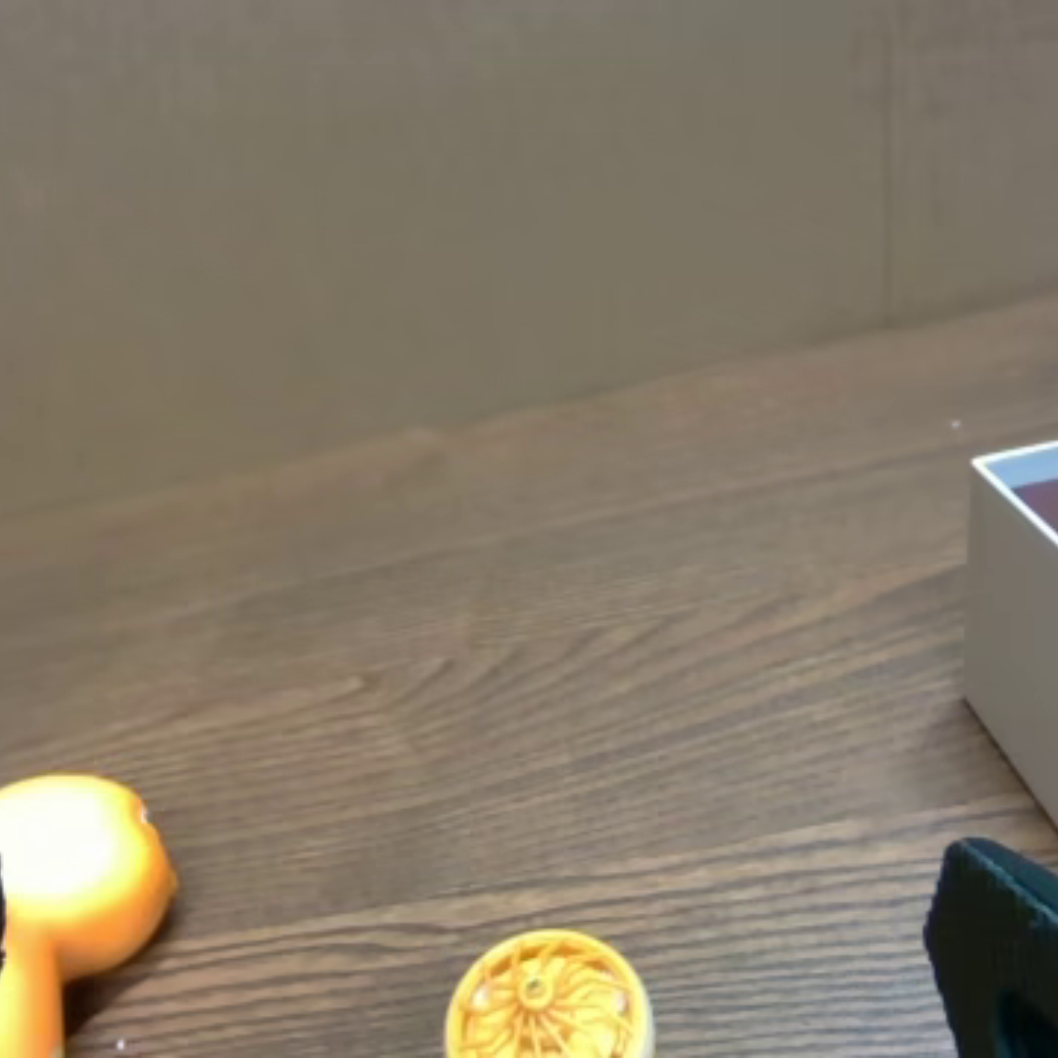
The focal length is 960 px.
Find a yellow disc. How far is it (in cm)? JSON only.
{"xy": [551, 994], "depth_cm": 23.7}
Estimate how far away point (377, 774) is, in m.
0.35
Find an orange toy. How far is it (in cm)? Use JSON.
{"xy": [89, 877], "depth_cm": 28.0}
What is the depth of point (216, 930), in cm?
30.7
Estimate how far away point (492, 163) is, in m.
0.54
